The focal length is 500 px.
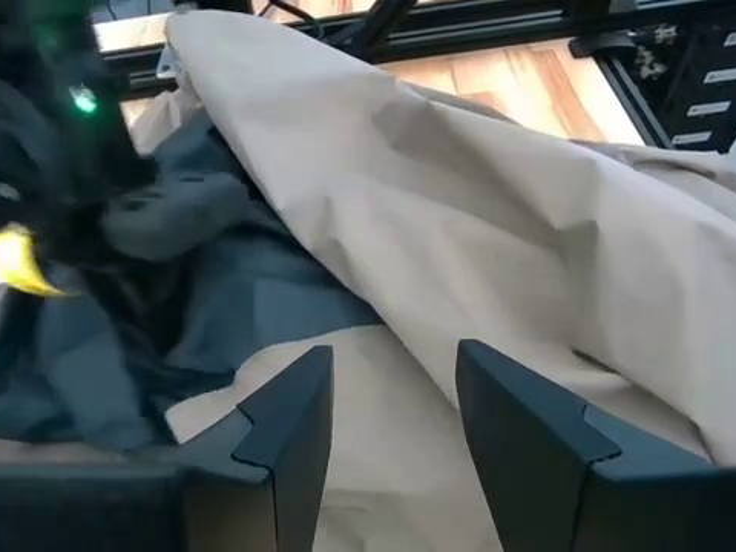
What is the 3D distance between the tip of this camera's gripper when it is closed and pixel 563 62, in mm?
503

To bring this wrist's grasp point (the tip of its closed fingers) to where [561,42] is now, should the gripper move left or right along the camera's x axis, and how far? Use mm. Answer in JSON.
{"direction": "right", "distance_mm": 196}

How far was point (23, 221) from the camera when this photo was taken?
187 mm

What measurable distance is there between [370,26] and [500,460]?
501 millimetres

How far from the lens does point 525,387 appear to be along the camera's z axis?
3.25 inches

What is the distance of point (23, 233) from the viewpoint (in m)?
0.19

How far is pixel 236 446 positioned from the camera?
0.06 meters

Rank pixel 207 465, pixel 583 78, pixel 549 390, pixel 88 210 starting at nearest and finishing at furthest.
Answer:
pixel 207 465 → pixel 549 390 → pixel 88 210 → pixel 583 78

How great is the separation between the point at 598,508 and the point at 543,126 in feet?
1.49

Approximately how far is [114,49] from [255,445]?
649 millimetres

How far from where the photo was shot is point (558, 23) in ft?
1.69

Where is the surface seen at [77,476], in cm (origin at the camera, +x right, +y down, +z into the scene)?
(-2.0, 1.4, 3.3)

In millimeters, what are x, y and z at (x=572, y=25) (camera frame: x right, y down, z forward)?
(209, -257, 512)

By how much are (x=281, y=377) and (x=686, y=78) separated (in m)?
0.66

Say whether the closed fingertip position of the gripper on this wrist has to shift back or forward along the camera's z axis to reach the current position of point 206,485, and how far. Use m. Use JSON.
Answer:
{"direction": "back", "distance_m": 0.075}

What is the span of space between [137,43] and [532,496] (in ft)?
2.25

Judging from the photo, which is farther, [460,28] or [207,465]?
[460,28]

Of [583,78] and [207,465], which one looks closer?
[207,465]

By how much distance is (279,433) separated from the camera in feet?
0.21

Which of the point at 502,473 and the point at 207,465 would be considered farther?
the point at 502,473

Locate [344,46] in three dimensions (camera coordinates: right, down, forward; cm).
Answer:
(-2.5, -23.4, 50.8)

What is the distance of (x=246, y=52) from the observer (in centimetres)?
28.9

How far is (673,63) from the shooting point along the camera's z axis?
55.1 centimetres

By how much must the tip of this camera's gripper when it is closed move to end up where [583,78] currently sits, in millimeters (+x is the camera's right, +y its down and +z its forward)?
(204, -213, 382)

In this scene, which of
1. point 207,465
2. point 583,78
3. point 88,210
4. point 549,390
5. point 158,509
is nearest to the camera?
point 158,509

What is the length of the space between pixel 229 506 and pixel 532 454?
0.05m

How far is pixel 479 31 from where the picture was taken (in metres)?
0.52
